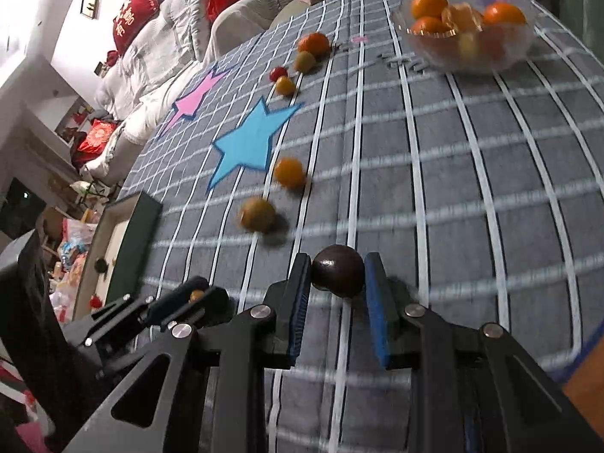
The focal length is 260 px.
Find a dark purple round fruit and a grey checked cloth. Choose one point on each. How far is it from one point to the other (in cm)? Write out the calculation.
Dark purple round fruit: pixel (338, 265), depth ≈ 11.6 cm
Grey checked cloth: pixel (522, 195), depth ≈ 11.5 cm
Offset across the image ≈ 10.3 cm
Depth offset = 11.6 - 11.5 = 0.1 cm
Straight-line distance = √(offset across the image² + depth offset²) = √(10.3² + 0.1²) = 10.3 cm
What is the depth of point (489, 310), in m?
0.097
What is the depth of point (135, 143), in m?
1.366
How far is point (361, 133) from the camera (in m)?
0.189
